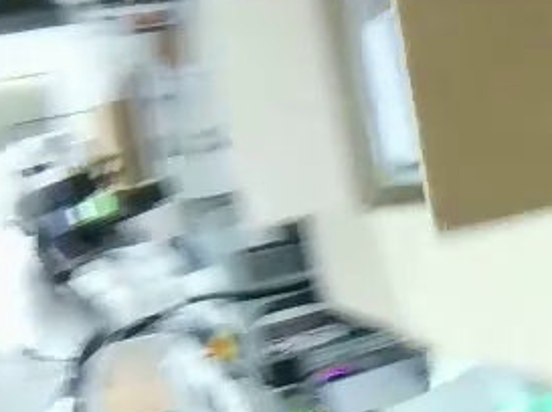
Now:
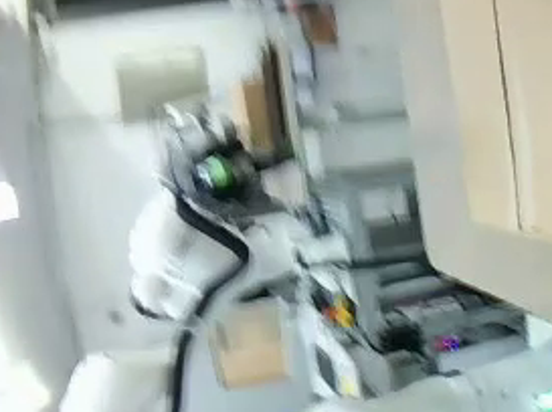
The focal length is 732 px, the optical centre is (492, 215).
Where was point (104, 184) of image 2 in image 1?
out of view
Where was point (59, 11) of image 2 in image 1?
out of view
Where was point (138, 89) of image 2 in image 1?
out of view
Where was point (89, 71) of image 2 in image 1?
out of view
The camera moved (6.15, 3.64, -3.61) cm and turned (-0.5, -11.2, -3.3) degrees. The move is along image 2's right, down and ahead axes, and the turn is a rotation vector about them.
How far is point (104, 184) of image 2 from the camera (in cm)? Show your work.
In image 1: out of view, so can't triangulate
Depth by eye ≈ 492.3 cm
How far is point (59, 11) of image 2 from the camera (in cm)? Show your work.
In image 1: out of view, so can't triangulate
Depth by eye ≈ 469.8 cm
